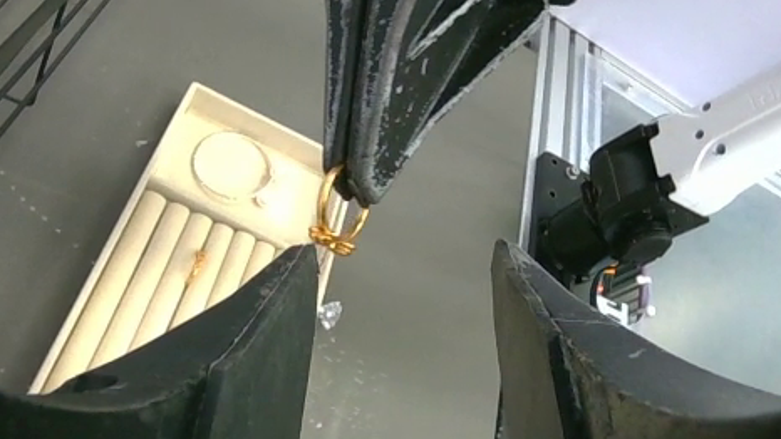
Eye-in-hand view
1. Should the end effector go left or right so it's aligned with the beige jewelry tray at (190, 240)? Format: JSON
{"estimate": "left"}
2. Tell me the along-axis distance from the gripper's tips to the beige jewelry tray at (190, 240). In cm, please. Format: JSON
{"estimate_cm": 15.2}
